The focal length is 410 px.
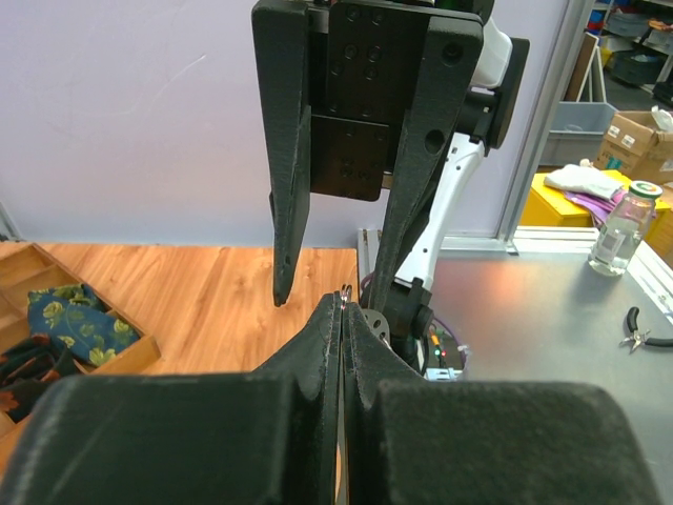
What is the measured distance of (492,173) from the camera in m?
0.757

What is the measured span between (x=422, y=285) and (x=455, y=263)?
30.8cm

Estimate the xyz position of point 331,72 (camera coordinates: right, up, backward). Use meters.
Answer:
(-0.005, 0.079, -0.175)

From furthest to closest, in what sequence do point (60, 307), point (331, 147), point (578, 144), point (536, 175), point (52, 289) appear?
1. point (578, 144)
2. point (536, 175)
3. point (52, 289)
4. point (60, 307)
5. point (331, 147)

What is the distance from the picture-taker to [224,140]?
726 millimetres

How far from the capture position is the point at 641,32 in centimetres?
457.1

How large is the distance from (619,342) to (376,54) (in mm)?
656

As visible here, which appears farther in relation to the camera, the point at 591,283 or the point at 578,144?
the point at 578,144

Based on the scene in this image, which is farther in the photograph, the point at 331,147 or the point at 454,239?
the point at 454,239

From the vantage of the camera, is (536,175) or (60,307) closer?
(60,307)

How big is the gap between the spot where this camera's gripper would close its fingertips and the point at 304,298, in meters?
0.548

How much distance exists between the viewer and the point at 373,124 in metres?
0.190

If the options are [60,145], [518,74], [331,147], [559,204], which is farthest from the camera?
[559,204]

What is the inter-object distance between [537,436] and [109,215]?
92.8 centimetres

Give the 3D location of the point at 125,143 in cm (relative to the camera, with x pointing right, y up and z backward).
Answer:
(-38.9, 20.1, -72.8)

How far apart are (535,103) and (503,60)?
0.278m

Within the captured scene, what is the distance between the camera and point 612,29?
4.804m

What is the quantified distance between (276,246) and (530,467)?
153mm

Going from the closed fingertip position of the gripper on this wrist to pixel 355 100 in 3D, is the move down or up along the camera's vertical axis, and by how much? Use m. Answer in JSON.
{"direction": "up", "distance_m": 0.088}

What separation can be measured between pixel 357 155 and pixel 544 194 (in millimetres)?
1162

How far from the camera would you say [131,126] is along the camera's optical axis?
0.709 m

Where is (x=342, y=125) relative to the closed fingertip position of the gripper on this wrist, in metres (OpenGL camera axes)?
(0.000, 0.080, -0.044)

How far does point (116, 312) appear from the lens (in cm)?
59.1

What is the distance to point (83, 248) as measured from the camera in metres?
0.779

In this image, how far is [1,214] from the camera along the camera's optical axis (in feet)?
2.643

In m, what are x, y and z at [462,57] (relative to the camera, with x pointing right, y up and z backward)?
(0.044, 0.074, -0.151)

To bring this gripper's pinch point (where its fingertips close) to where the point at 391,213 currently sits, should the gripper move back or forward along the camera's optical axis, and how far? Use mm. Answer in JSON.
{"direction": "forward", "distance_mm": 21}
